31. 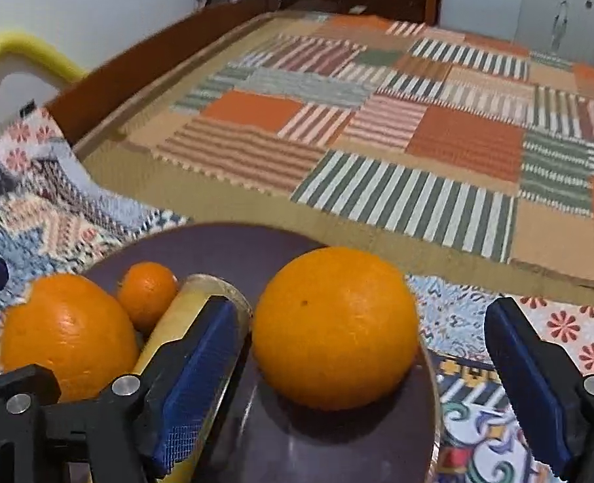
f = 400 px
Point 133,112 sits 765 mm from the camera.
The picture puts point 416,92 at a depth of 719 mm.
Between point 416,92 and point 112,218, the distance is 585 mm.
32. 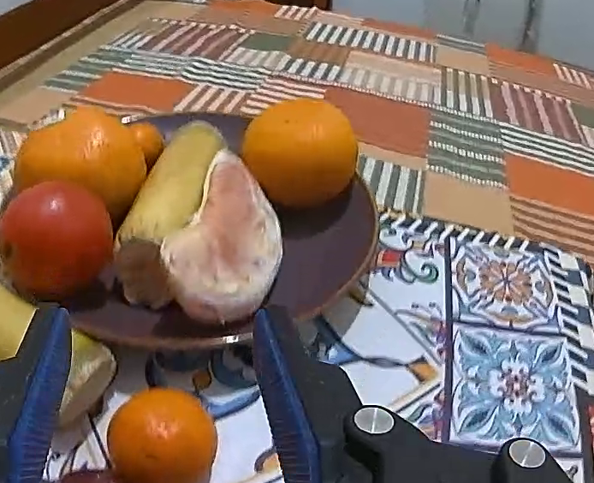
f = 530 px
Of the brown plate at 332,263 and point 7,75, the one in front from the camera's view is the brown plate at 332,263.
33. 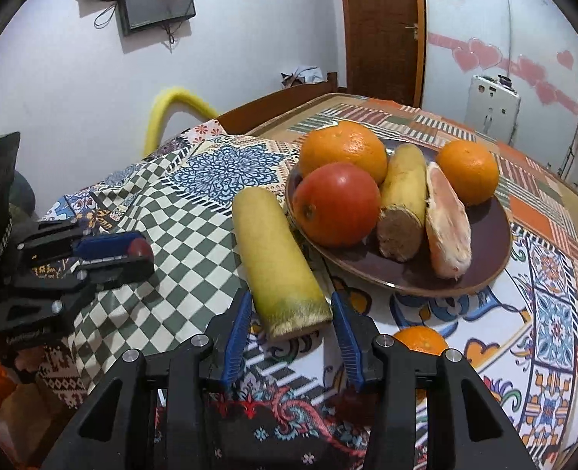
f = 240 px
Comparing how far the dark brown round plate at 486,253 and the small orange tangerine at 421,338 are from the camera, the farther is the dark brown round plate.
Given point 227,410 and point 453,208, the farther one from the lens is point 453,208.
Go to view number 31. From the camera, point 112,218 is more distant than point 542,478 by 422 mm.
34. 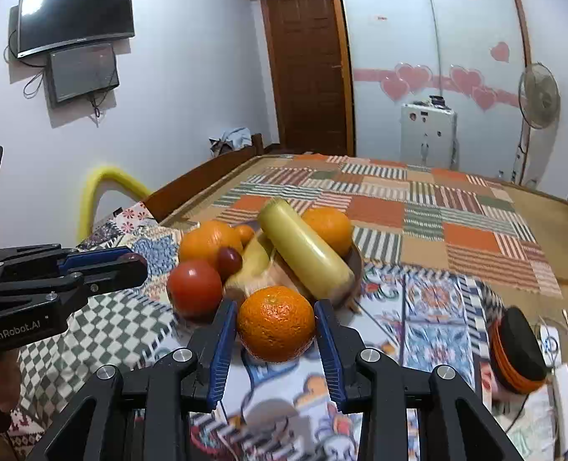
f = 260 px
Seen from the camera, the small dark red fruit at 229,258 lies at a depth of 215 mm.
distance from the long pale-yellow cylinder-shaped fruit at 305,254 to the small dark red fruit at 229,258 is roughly 64 mm
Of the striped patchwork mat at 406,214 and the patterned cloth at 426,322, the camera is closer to the patterned cloth.
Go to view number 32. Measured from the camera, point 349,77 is 932 mm away.
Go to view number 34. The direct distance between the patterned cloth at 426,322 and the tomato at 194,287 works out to 203 mm.
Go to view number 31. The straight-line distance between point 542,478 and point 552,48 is 1576 mm.
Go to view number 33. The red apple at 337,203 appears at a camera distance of 114 mm.
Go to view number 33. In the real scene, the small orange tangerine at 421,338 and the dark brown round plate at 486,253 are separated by 98 mm, point to point.
